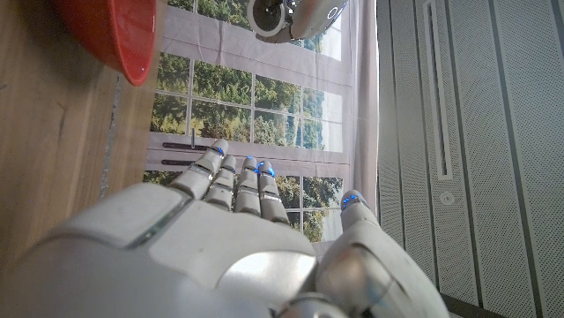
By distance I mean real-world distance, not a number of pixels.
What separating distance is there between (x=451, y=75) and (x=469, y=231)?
2.874 feet

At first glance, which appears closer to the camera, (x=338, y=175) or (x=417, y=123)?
(x=338, y=175)

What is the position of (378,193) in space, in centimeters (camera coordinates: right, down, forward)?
(76.2, 21.1, 161.6)

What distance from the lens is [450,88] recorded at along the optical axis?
4.068 ft

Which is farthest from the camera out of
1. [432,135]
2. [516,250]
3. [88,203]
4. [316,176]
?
[432,135]

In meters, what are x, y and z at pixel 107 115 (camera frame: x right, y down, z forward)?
(-0.257, -0.067, 0.284)

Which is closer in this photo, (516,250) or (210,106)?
(210,106)

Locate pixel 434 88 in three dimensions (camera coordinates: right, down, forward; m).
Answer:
(1.001, -0.480, 1.329)

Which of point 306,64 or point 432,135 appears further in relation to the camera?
point 432,135

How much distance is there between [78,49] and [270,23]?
0.816 ft

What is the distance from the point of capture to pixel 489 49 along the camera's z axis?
1.089m

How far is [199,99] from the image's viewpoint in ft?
2.031

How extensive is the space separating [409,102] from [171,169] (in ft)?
5.285

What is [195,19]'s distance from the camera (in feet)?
2.091

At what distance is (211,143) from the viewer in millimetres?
621

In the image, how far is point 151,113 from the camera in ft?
1.772

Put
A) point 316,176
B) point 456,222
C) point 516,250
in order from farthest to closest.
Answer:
point 456,222 → point 516,250 → point 316,176

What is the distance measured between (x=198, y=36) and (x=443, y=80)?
146.0 centimetres

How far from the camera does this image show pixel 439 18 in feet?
4.372

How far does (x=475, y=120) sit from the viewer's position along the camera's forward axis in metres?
1.113

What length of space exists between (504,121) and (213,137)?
1409 mm

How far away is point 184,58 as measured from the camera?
2.010ft

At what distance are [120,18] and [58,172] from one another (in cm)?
17.9
